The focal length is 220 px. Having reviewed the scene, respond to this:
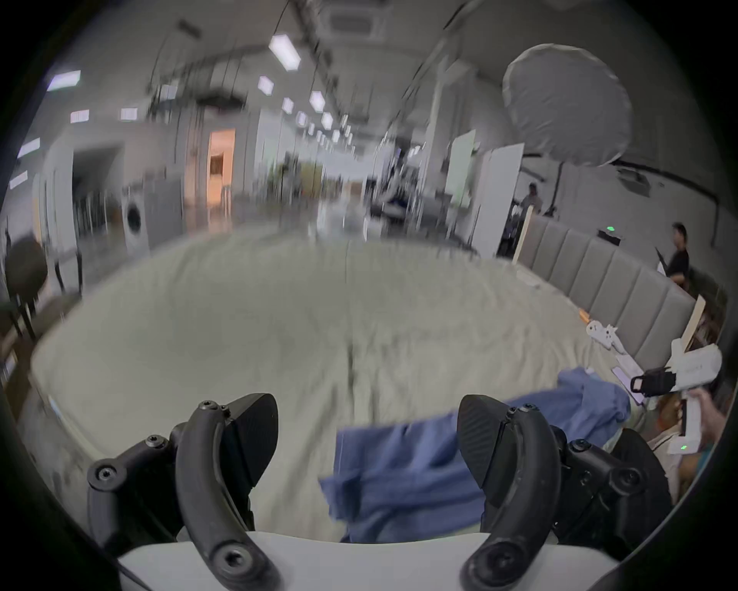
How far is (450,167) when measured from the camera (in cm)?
398.2

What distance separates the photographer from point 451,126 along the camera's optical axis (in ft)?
14.933

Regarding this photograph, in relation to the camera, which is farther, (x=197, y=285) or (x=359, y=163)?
(x=359, y=163)

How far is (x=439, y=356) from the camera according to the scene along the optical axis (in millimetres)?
394

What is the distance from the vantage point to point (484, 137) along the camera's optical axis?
4802mm

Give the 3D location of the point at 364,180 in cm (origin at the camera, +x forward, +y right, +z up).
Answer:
(673.9, -16.9, 390.1)

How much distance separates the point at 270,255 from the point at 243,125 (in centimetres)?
741.4

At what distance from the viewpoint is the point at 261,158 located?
5.438 m

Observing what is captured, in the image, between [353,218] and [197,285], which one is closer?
[197,285]

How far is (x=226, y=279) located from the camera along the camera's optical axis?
20.60 inches

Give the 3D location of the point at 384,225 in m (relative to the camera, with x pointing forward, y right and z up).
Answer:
(3.277, 0.226, 1.095)

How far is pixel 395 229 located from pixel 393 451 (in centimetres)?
402.8

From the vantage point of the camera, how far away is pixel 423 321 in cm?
49.4

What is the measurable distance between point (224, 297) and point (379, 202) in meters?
4.074

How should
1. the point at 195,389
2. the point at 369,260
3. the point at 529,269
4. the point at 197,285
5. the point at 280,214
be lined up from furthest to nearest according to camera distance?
the point at 280,214, the point at 529,269, the point at 369,260, the point at 197,285, the point at 195,389

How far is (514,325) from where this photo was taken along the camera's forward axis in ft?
1.758

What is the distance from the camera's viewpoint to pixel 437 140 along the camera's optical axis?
474.4cm

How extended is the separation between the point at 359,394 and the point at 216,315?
0.334 metres

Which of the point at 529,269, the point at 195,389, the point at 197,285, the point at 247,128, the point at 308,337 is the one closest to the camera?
the point at 195,389

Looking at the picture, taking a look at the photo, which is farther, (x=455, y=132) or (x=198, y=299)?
(x=455, y=132)

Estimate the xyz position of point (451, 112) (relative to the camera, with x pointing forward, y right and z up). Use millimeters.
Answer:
(4345, 2258, 5036)

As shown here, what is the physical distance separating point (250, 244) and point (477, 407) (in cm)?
94.1

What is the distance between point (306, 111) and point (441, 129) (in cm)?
451.1
